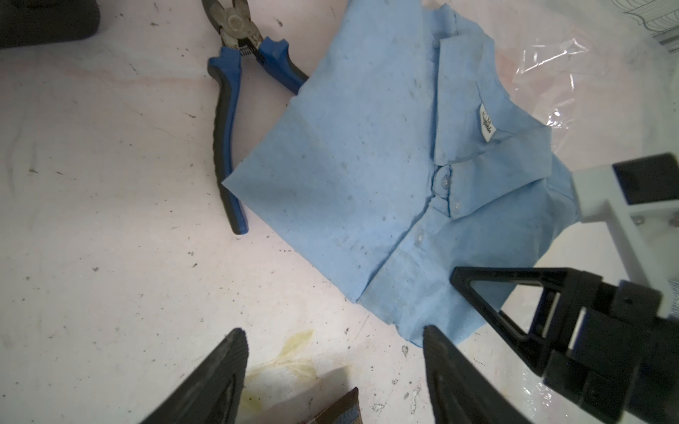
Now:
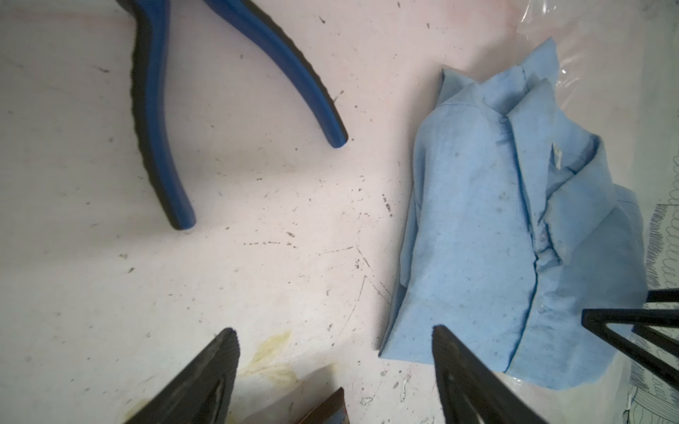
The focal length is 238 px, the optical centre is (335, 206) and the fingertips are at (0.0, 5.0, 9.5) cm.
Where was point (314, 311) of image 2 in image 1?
[333, 314]
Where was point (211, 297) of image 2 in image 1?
[251, 293]
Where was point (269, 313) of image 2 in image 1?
[296, 312]
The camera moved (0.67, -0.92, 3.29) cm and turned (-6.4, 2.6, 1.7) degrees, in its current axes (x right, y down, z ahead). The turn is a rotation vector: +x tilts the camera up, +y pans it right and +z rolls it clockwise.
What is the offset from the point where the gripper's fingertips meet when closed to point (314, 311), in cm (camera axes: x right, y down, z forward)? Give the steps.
Same point in image 1: (333, 314)
Lens distortion: small
With the camera's turn undone = (333, 314) rotated by (6.4, -2.6, -1.7) degrees = (325, 284)
Shift in y = 284 - 311 = -27 px
Pixels from centre = 284 - 206 = 78 px
Depth = (focal length * move down - pixels from centre * move ahead) / shift = (238 * (-0.92) - 78 * 3.29) / (-27) = (-218.96 - 256.62) / (-27) = -475.58 / (-27) = 17.6 cm
Right of the camera ~ -1.6 cm
Down from the camera ~ 7.2 cm
Offset = (right, down, depth) - fingertips = (-1.6, 7.2, 17.6) - (0.0, 5.0, 9.5) = (-1.6, 2.2, 8.1) cm
Would closing now pinch that exact spot? no
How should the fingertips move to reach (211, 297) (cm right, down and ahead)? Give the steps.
Same point in image 1: (251, 293)
Lens distortion: small
With the camera's turn undone = (251, 293) rotated by (6.4, -2.6, -1.7) degrees = (244, 268)
Shift in x = 244 - 211 = 33 px
Pixels from centre = 244 - 335 = -91 px
Depth = (focal length * move right - pixels from centre * move ahead) / shift = (238 * 0.67 - (-91) * 3.29) / 33 = (159.46 - (-299.39)) / 33 = 458.85 / 33 = 13.9 cm
Right of the camera ~ -7.2 cm
Down from the camera ~ 5.0 cm
Offset = (right, down, depth) - fingertips = (-7.2, 5.0, 13.9) - (0.0, 5.0, 9.5) = (-7.2, 0.0, 4.4) cm
Would closing now pinch that exact spot? no
